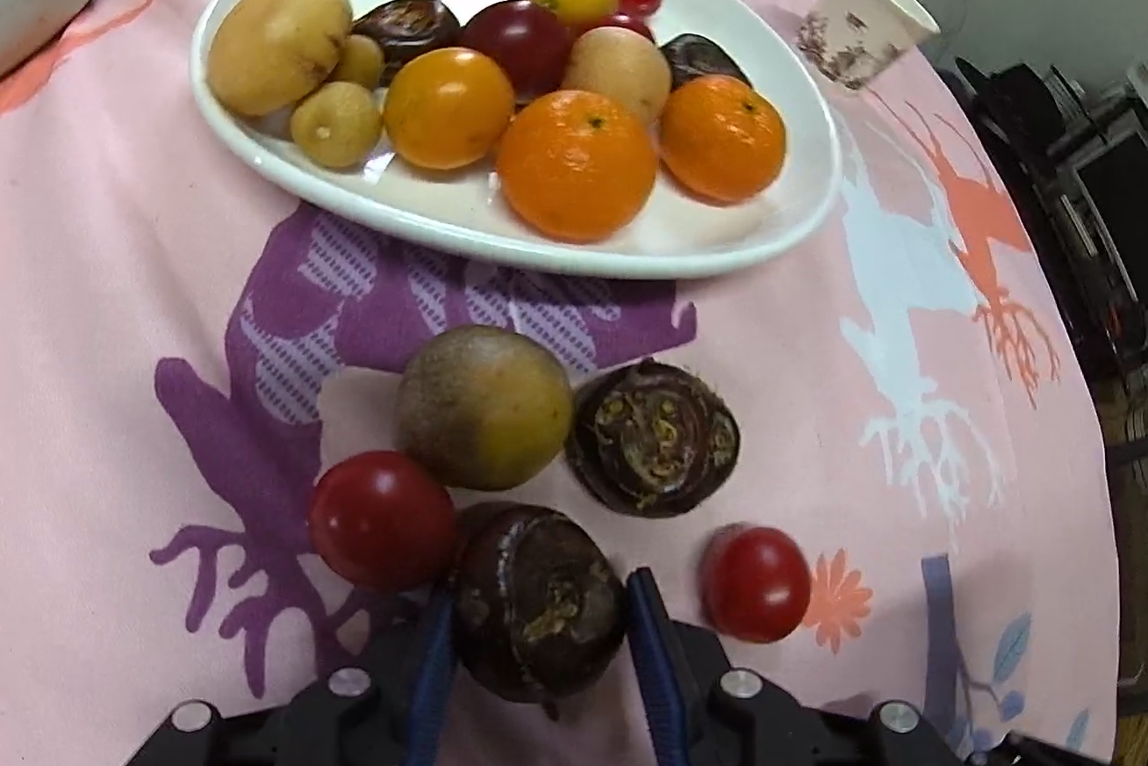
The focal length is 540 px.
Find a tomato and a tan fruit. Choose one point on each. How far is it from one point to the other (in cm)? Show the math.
Tomato: at (379, 517), depth: about 10.4 cm
Tan fruit: at (277, 46), depth: about 9.9 cm
Offset across the image: about 12.4 cm
Depth offset = 10.4 - 9.9 = 0.5 cm
Distance = sqrt(offset across the image^2 + depth offset^2) = sqrt(12.4^2 + 0.5^2) = 12.4 cm
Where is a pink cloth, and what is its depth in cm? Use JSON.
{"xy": [111, 355], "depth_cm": 11.4}
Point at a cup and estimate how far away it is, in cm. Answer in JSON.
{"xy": [843, 50], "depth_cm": 21.0}
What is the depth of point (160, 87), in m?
0.137
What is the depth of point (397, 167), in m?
0.144
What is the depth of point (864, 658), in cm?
15.2
